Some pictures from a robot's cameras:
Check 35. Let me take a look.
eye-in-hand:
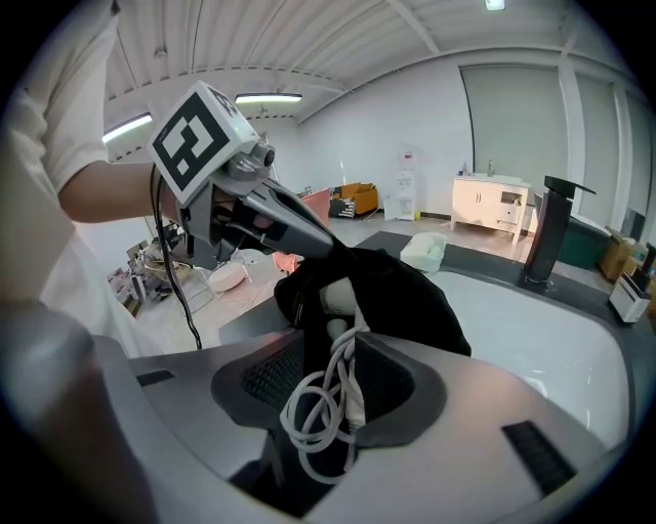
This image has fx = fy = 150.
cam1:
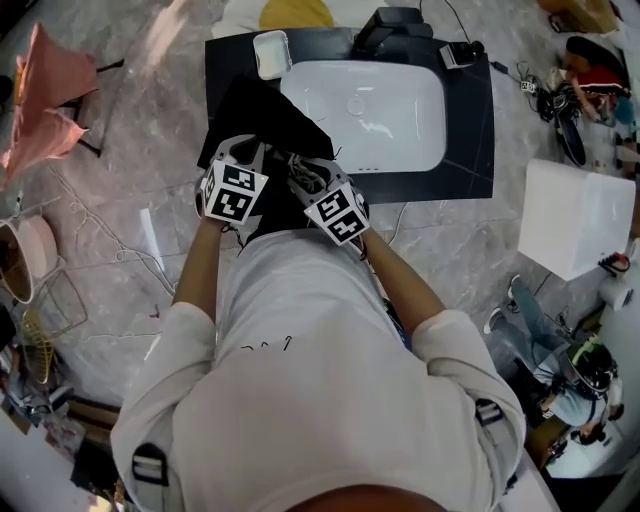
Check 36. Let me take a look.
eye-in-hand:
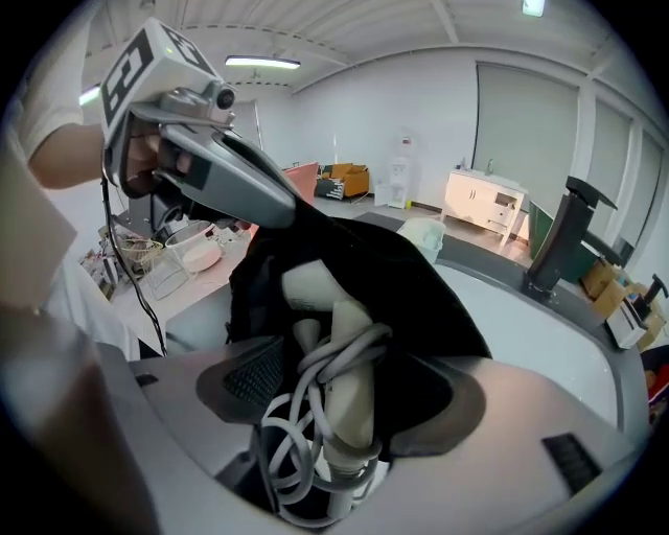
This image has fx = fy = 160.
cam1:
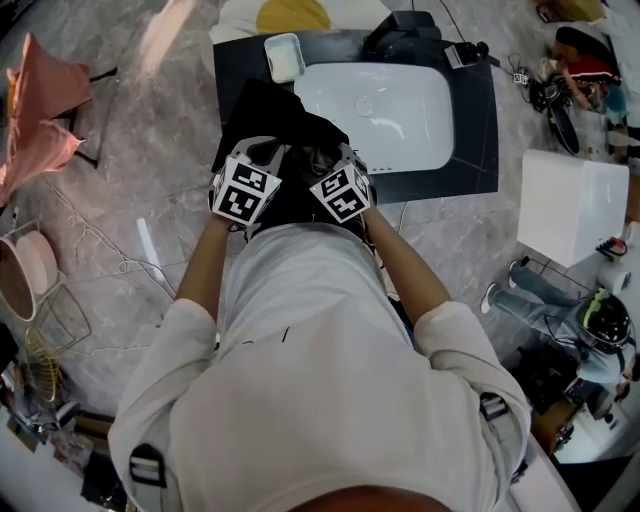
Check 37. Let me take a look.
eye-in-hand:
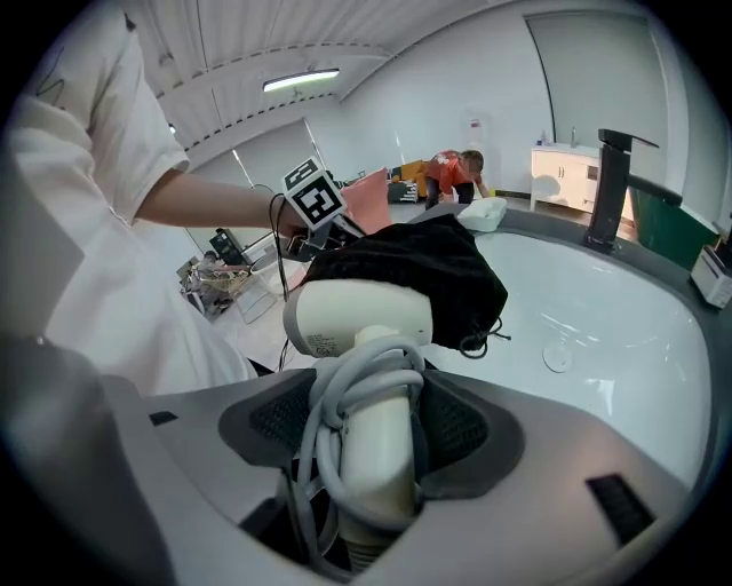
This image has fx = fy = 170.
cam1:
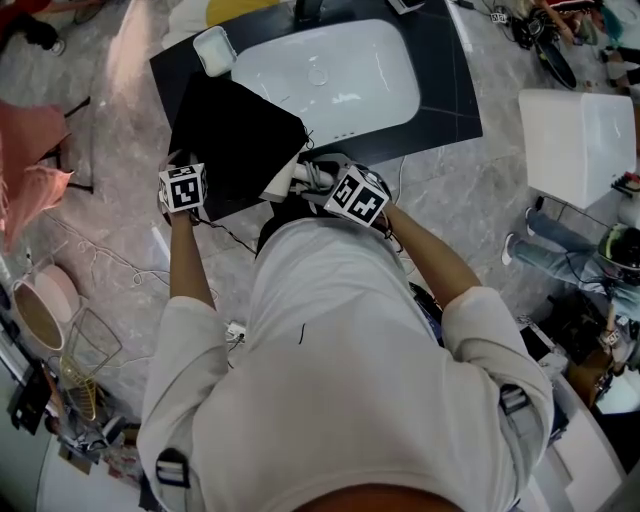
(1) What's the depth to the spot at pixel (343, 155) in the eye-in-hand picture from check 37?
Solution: 3.77 m
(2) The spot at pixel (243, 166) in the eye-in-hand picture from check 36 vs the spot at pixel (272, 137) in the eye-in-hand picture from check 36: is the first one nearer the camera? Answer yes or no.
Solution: Yes
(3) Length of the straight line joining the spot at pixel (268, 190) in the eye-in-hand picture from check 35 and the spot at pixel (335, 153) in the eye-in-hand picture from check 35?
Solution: 4.10 m
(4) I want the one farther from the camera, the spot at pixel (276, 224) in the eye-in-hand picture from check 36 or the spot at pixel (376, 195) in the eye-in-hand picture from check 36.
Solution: The spot at pixel (376, 195) in the eye-in-hand picture from check 36
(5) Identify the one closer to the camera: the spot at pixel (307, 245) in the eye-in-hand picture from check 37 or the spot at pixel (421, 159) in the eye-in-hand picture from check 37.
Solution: The spot at pixel (307, 245) in the eye-in-hand picture from check 37
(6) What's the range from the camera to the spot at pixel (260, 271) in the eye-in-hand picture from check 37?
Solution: 1.75 m
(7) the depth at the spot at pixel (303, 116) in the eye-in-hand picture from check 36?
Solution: 3.18 m
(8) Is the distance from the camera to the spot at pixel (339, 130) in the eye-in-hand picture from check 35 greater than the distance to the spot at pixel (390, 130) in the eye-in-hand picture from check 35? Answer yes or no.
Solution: Yes
